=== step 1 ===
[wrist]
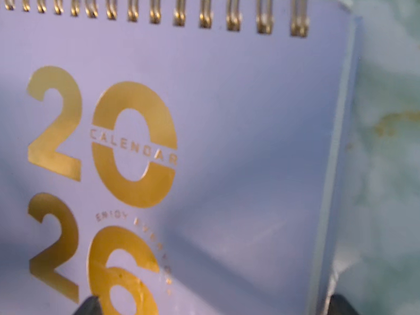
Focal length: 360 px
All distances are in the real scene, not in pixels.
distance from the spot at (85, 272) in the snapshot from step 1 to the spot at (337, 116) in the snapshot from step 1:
0.10 meters
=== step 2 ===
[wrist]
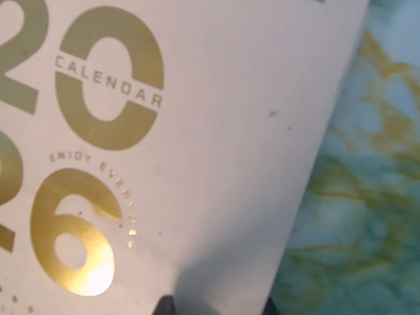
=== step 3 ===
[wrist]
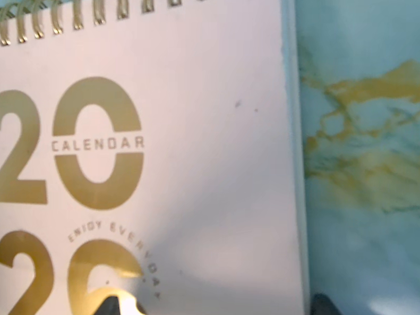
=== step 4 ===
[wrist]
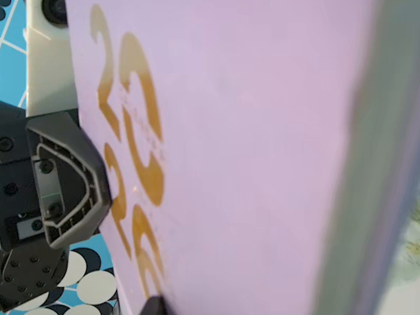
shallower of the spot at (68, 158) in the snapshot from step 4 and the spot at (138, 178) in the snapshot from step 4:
the spot at (138, 178) in the snapshot from step 4
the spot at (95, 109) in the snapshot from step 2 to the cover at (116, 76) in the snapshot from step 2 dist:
0.01 meters
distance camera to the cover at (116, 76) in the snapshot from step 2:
0.09 meters
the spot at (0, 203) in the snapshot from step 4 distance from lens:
0.21 meters
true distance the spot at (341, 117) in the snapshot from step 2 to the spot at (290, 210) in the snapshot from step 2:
0.03 meters
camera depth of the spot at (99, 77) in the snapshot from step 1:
0.11 meters
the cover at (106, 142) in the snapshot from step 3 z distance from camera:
0.11 meters
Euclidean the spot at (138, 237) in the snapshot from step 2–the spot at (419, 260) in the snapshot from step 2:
0.07 meters
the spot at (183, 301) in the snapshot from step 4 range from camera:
0.09 meters
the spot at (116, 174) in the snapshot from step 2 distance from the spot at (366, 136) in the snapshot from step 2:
0.07 meters
